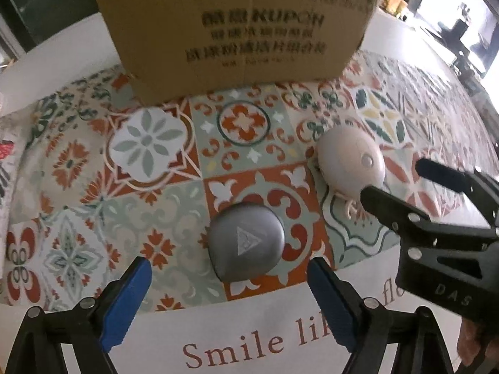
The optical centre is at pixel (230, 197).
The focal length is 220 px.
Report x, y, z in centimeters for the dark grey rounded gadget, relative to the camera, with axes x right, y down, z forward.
(1.1, 2.2, 13.8)
